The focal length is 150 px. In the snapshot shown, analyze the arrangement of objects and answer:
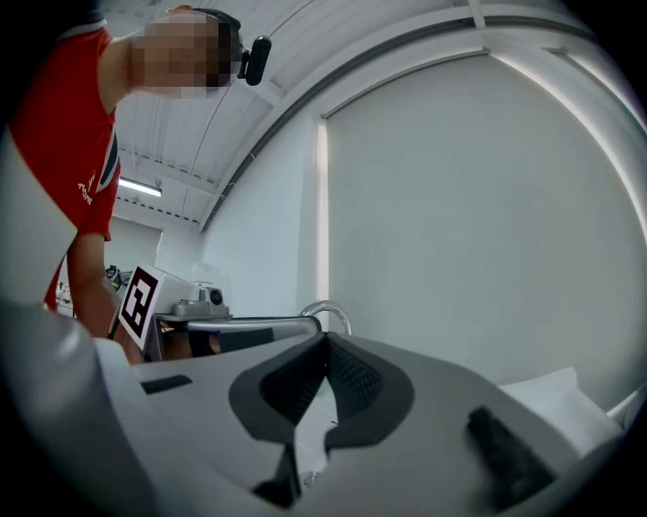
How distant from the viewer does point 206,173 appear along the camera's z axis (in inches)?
71.13

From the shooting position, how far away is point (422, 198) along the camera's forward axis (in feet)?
1.611

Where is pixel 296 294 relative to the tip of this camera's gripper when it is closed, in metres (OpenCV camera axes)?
(-0.102, 0.085, 0.465)

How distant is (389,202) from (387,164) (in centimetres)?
21.6

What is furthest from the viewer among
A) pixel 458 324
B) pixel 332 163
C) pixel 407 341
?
pixel 332 163

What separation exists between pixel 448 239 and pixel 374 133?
0.715 m

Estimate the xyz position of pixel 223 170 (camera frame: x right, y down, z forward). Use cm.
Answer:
(-150.4, -132.1, 183.0)

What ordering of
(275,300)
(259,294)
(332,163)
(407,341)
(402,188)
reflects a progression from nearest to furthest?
(407,341) → (402,188) → (275,300) → (259,294) → (332,163)

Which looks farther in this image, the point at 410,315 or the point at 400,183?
the point at 400,183

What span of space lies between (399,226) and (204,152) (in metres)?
2.489

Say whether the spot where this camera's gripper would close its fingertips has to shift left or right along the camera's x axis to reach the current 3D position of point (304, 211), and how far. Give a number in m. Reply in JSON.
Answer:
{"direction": "left", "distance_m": 0.086}

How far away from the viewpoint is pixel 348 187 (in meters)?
0.729

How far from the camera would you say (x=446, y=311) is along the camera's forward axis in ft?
1.230

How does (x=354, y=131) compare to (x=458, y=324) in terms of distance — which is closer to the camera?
(x=458, y=324)

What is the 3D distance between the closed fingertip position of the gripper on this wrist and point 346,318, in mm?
231

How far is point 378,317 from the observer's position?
0.506m

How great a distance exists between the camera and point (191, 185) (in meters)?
1.770

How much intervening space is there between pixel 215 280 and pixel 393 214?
139.8 centimetres

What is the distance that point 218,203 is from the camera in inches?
92.45

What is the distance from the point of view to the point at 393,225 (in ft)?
1.783

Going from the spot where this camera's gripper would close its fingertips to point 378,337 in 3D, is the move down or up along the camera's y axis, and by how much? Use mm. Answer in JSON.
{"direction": "down", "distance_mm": 228}

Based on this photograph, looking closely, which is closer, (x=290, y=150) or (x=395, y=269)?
(x=395, y=269)

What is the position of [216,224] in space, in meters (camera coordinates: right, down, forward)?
(-1.780, -0.561, 2.166)

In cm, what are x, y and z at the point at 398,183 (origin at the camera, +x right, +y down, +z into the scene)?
(30.8, -31.6, 56.1)

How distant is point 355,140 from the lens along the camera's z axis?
77.5 centimetres

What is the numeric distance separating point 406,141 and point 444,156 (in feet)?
0.668

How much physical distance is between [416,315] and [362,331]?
203 mm
